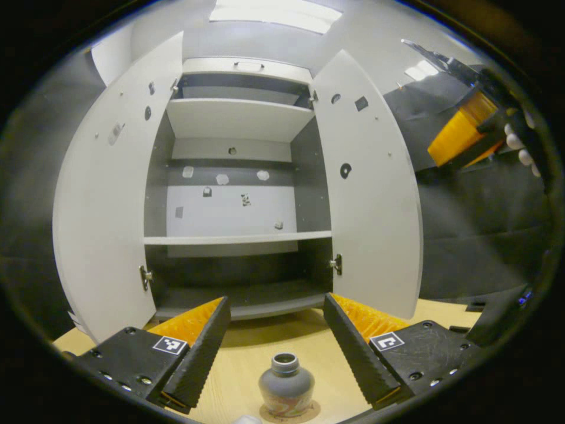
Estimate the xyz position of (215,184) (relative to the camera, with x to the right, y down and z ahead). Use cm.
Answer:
(-23.8, -11.4, 63.5)

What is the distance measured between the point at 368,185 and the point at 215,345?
36.5 centimetres

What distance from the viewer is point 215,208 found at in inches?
24.59

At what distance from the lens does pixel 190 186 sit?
60.0 centimetres

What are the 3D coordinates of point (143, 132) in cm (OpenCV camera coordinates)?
(-27.4, -18.0, 26.4)

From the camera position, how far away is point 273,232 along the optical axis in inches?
27.14

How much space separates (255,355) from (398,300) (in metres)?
0.360

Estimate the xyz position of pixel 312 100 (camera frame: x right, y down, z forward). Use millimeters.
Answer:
(100, -413, 512)

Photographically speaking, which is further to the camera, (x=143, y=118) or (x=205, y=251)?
(x=205, y=251)

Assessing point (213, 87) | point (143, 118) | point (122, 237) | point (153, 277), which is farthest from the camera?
point (213, 87)

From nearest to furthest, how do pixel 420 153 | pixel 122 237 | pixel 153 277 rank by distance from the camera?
pixel 122 237
pixel 153 277
pixel 420 153

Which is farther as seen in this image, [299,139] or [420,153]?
[420,153]

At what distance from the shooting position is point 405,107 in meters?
0.790

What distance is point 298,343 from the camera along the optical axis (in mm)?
385

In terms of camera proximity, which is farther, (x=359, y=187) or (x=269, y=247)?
(x=269, y=247)

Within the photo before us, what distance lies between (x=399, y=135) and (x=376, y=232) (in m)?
0.207

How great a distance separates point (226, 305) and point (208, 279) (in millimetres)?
496

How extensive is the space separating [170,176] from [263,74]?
518mm

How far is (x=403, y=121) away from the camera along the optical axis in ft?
2.739

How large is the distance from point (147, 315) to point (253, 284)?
14.98 inches

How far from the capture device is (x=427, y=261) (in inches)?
35.70

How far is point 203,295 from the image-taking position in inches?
17.94

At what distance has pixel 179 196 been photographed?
1.908ft
